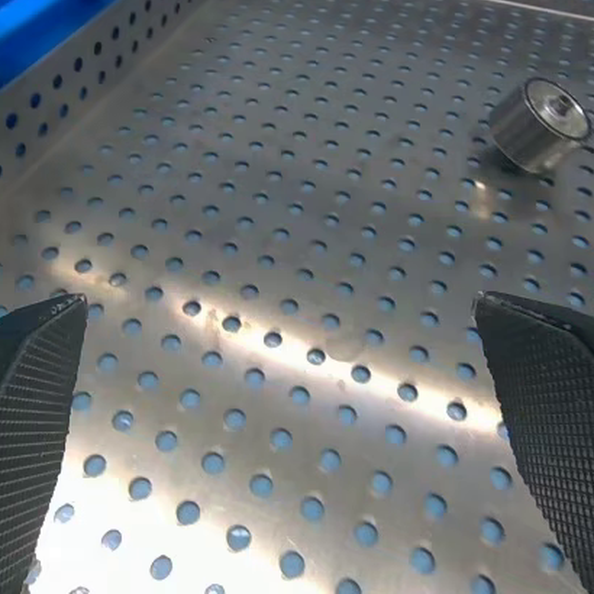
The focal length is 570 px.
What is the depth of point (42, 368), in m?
0.080
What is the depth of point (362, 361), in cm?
21.0
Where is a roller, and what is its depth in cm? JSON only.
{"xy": [538, 125], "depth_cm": 25.7}
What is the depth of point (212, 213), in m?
0.264
